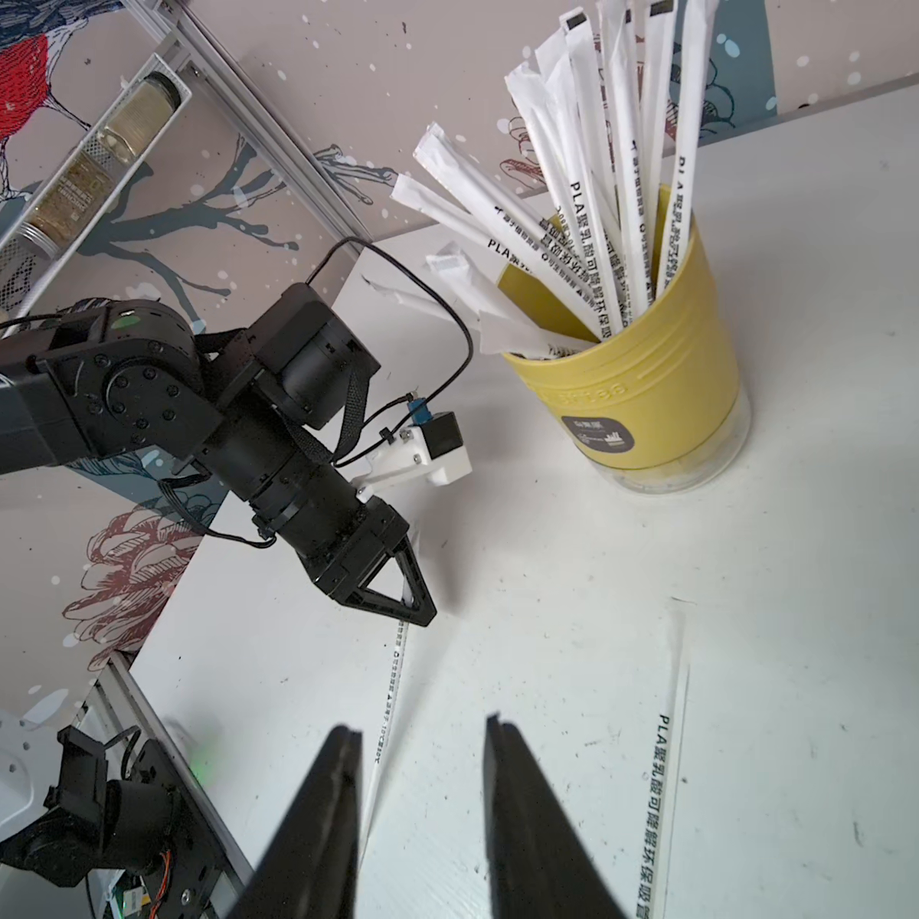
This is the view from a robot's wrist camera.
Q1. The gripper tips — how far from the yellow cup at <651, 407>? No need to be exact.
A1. 24 centimetres from the fingertips.

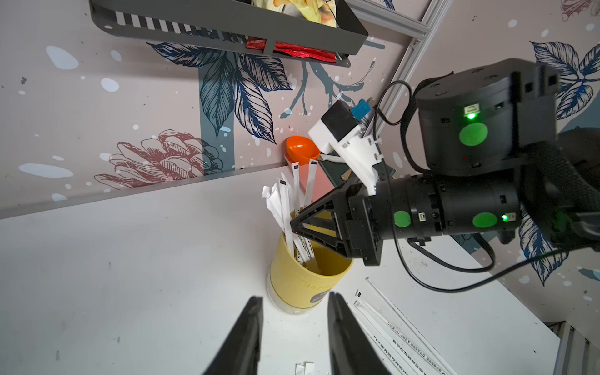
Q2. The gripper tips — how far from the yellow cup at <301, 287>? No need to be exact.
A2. 22 centimetres from the fingertips.

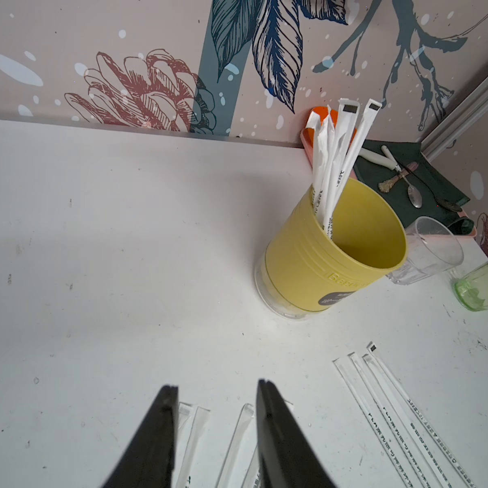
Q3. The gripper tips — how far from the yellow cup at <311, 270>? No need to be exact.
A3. 21 centimetres from the fingertips.

